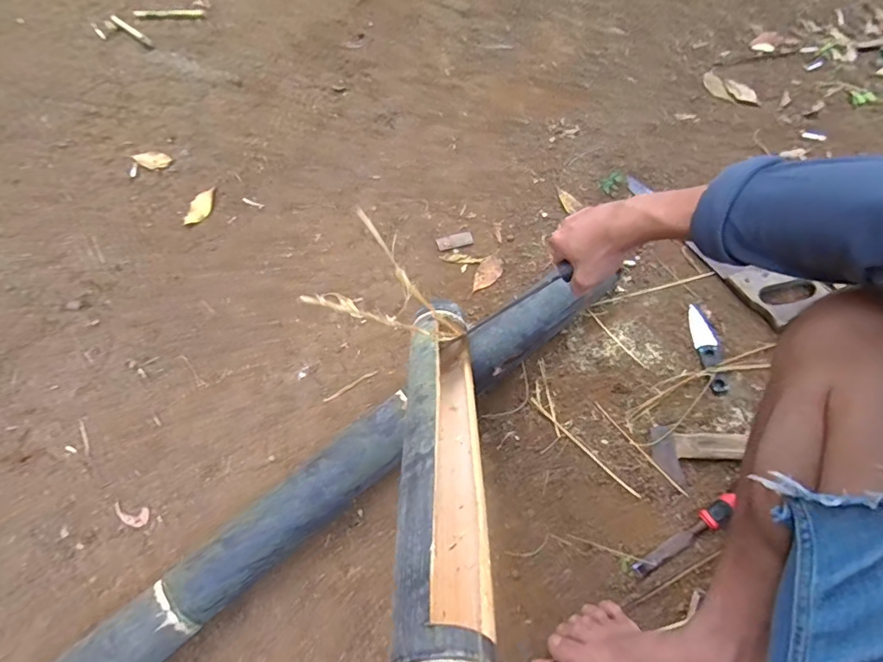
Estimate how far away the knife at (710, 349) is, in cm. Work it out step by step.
Edge pixels: (691, 303), (725, 394)
Physical size across the view ≈ 15.1 cm
Apparent size = √((725 − 691)² + (394 − 303)²) = 97 px
Focal length ≈ 490 px
Distance from the camera = focal length × physical size ÷ apparent size = 490 × 15.1 ÷ 97 = 76.3 cm
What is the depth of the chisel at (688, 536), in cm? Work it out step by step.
Edge pixels: (636, 573), (736, 499)
Physical size across the view ≈ 16.5 cm
Apparent size = √((736 − 636)² + (573 − 499)²) = 124 px
Distance from the camera = focal length × physical size ÷ apparent size = 490 × 16.5 ÷ 124 = 65.2 cm
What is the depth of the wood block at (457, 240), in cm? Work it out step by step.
Edge pixels: (437, 246), (472, 237)
Physical size across the view ≈ 6.8 cm
Apparent size = √((472 − 437)² + (246 − 237)²) = 36 px
Distance from the camera = focal length × physical size ÷ apparent size = 490 × 6.8 ÷ 36 = 92.6 cm
